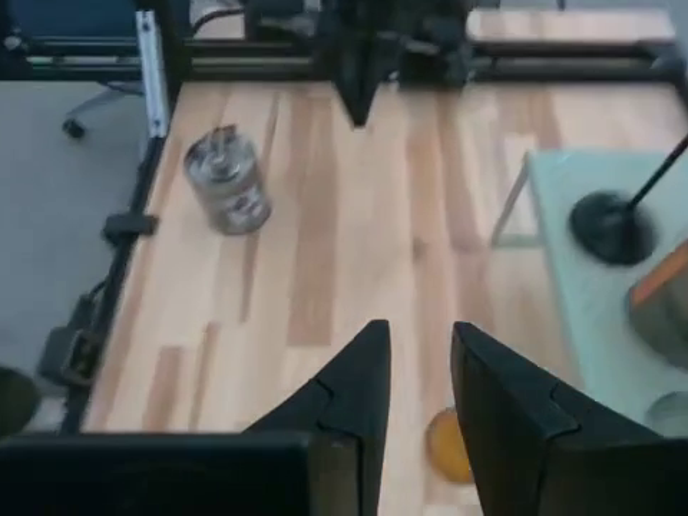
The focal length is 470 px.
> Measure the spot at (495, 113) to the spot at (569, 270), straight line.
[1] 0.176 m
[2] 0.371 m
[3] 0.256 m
[2]
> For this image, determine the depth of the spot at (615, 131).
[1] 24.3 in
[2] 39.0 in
[1]
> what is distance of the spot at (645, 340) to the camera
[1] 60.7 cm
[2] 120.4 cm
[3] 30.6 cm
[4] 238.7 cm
[3]
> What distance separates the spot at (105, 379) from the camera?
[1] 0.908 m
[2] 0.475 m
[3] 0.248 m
[2]
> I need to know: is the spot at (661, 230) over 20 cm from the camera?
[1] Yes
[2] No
[1]
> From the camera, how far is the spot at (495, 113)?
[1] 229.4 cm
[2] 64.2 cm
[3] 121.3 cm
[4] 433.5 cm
[2]
